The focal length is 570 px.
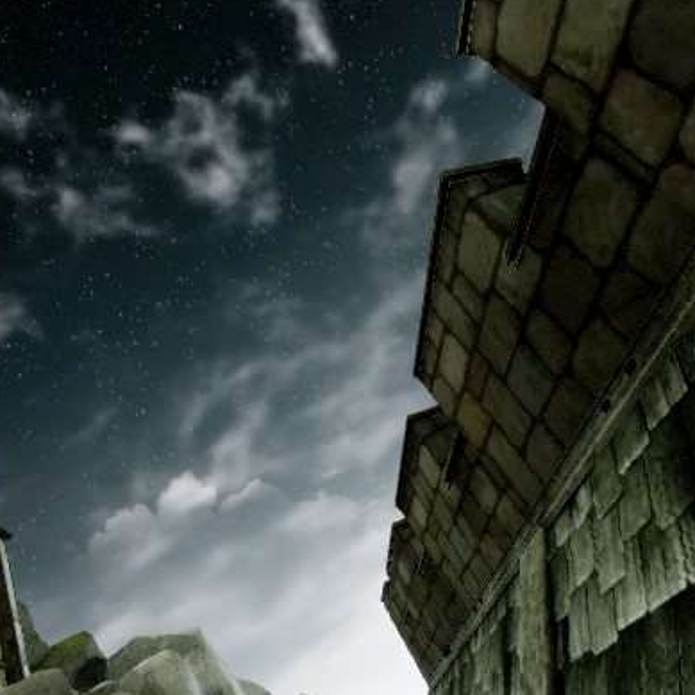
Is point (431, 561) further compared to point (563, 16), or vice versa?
point (431, 561)

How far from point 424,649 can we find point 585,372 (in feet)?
32.7

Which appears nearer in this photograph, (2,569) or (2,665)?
(2,665)

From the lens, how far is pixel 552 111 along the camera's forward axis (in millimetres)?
2725

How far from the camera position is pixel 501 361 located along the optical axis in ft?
14.4

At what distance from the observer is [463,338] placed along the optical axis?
4.78 meters

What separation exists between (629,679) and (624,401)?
4.19ft

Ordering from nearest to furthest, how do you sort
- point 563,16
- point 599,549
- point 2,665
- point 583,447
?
point 563,16, point 599,549, point 583,447, point 2,665

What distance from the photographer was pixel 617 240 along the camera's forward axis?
9.00 ft

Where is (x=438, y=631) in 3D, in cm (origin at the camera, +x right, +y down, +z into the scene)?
(162, 465, 1008)

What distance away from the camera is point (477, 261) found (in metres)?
4.06

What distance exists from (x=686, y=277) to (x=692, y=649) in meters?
1.50

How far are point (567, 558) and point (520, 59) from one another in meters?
3.17

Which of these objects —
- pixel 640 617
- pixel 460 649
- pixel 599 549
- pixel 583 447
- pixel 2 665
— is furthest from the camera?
pixel 2 665

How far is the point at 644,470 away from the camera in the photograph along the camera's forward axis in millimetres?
2722

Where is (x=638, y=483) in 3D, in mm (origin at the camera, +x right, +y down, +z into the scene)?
(1475, 677, 2786)

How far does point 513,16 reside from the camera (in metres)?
2.68

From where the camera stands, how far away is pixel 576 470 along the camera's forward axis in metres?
3.67

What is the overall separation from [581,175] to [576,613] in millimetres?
2685

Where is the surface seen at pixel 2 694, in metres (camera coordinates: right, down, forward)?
(-9.73, 9.88, 20.06)

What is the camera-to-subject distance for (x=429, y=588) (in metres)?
9.43

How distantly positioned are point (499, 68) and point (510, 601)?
4.63m

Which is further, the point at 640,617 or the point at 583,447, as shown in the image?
the point at 583,447
